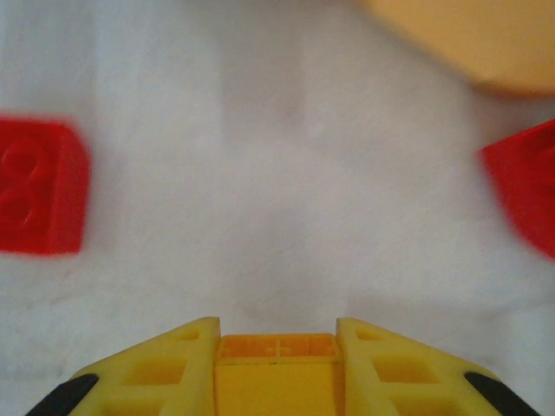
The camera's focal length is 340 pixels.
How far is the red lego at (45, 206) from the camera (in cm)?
11.8
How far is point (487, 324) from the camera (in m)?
0.14
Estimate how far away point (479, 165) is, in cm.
14.1
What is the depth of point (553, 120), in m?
0.12
